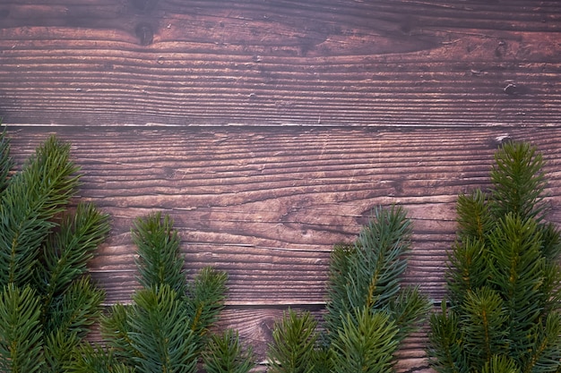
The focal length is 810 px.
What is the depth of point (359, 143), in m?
0.65
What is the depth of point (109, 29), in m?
0.65
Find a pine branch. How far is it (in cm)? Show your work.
Pixel: (368, 267)
Endpoints: (328, 330), (404, 212)
Apparent size = sqrt((404 - 328)^2 + (330 - 212)^2) = 140 px
Actual size ≈ 10.8 cm
Distance = focal length * actual size / apparent size = 810 * 10.8 / 140 = 62.5 cm
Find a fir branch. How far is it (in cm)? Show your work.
Pixel: (518, 277)
Endpoints: (511, 213), (523, 360)
Apparent size = sqrt((523 - 511)^2 + (360 - 213)^2) = 147 px
Actual size ≈ 10.7 cm
Distance = focal length * actual size / apparent size = 810 * 10.7 / 147 = 59.0 cm
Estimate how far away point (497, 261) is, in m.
0.59
